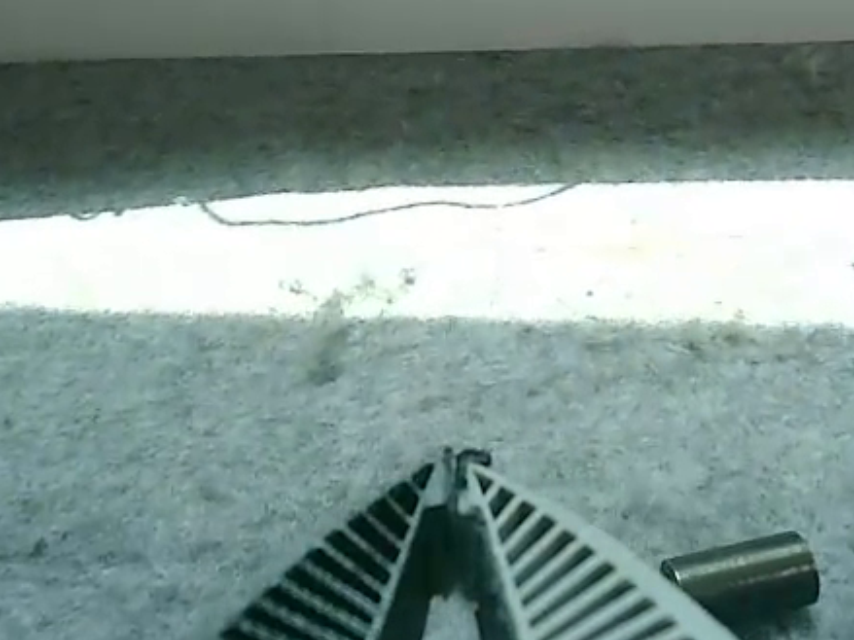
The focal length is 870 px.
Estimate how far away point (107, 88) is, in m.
0.43
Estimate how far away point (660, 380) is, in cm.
27.6
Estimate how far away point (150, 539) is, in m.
0.24
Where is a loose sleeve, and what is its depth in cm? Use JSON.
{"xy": [742, 570], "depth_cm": 21.0}
